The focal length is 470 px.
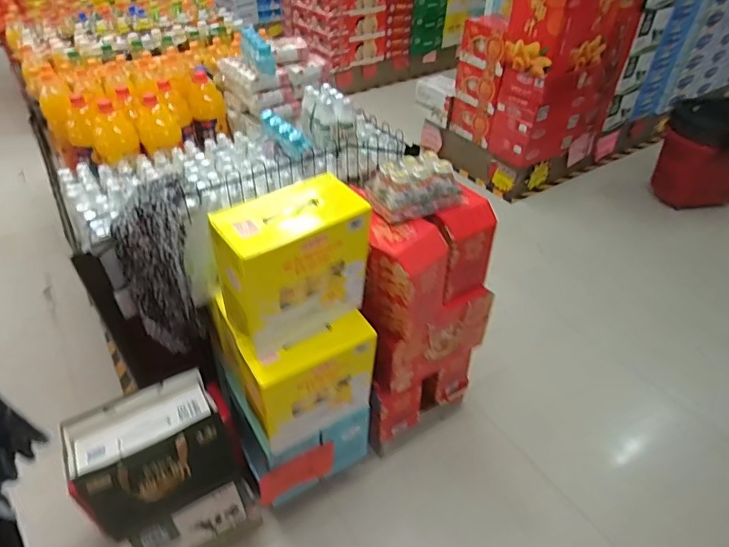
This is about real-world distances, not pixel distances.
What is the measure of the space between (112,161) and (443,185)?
969 millimetres

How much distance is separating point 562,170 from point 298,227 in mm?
2309

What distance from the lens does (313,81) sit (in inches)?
59.84

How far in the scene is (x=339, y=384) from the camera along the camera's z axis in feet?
3.536

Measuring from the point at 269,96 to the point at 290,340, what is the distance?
869 mm

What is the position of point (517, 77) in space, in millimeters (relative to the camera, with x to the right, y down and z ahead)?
(726, -932, 2273)

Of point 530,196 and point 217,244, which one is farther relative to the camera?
point 530,196

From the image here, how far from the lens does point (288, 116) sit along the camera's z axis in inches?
60.26

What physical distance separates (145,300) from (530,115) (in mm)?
1924

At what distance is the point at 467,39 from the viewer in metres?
2.559

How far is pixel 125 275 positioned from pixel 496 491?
4.197ft

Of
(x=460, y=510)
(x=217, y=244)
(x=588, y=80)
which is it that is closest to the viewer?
(x=217, y=244)

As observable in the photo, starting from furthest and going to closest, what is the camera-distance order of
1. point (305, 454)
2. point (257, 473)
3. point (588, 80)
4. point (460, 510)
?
point (588, 80) → point (460, 510) → point (257, 473) → point (305, 454)

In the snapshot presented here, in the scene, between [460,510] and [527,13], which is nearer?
[460,510]

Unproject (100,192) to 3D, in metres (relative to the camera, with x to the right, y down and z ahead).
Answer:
(-0.705, -0.216, 1.218)

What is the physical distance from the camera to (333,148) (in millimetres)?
1315

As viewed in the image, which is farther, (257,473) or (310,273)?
(257,473)

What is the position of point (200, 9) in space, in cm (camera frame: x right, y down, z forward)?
(-77.5, -124.6, 217.9)

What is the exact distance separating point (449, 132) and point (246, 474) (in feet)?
7.189

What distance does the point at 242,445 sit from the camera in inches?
51.65

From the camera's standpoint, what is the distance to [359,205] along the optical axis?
34.26 inches

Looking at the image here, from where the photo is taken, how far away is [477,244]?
1141 millimetres

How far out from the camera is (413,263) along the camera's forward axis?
102.6cm
